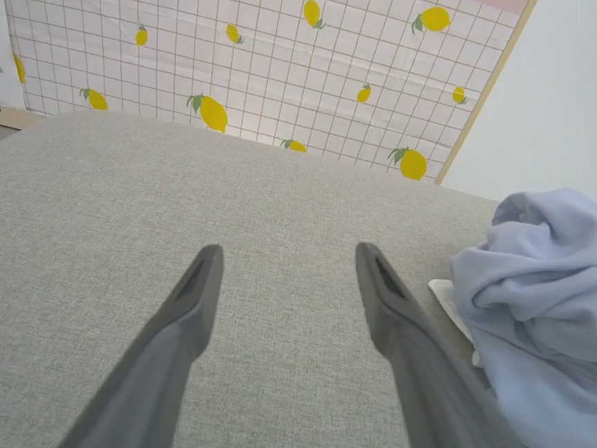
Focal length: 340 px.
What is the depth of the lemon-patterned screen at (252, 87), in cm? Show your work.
Actual size ≈ 126.3 cm
Edges: (23, 87), (489, 87)
Size in the image = 489 − 23 = 466 px
Depth = focal length × actual size ÷ size in the image = 340 × 126.3 ÷ 466 = 92.2 cm
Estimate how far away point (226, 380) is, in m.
0.186
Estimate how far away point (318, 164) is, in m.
0.436
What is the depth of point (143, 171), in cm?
33.0
